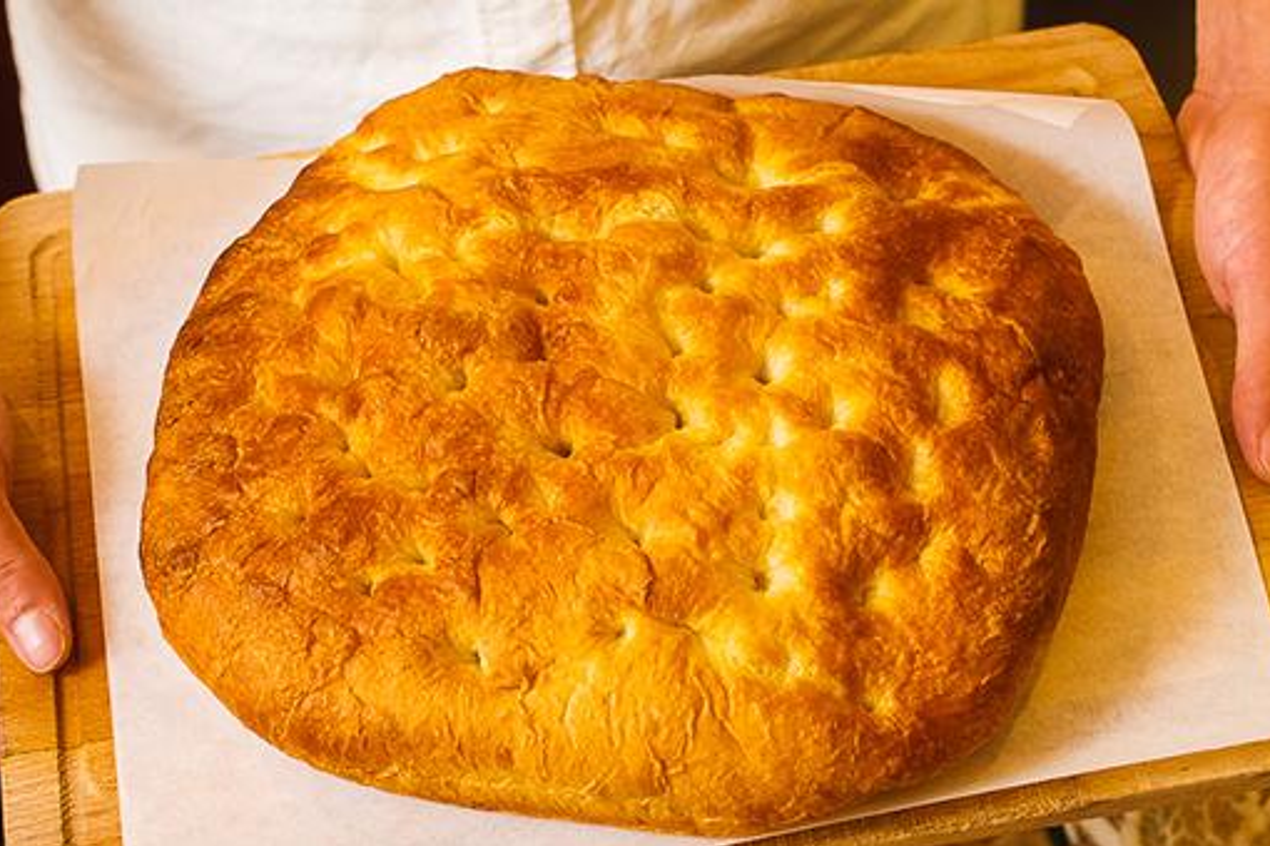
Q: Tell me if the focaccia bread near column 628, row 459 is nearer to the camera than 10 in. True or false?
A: false
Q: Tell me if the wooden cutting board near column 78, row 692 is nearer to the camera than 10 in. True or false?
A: false
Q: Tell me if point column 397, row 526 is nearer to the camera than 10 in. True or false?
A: false
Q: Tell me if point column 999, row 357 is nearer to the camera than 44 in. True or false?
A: true
